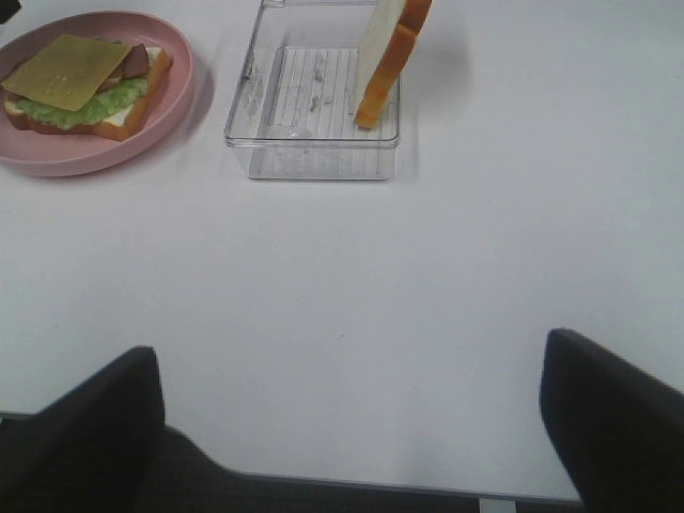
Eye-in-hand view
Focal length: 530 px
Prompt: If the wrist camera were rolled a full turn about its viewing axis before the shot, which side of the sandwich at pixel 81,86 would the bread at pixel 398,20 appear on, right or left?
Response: right

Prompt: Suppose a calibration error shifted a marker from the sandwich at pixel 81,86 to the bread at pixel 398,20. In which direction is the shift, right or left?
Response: right

